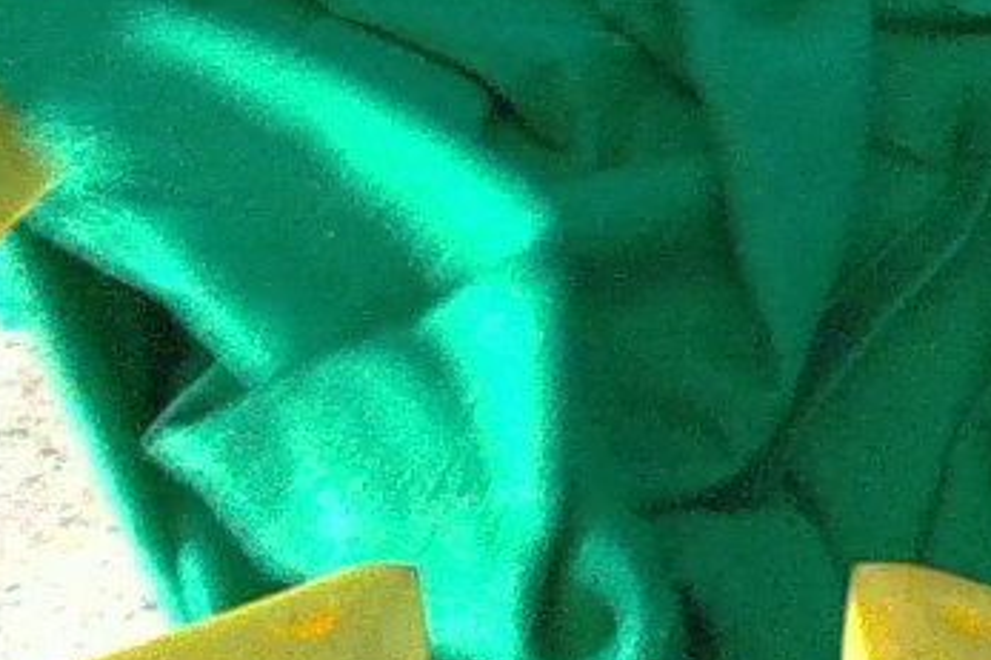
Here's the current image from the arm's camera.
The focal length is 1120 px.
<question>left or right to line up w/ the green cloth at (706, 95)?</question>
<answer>right</answer>
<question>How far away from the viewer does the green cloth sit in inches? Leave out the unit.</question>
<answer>8.7</answer>
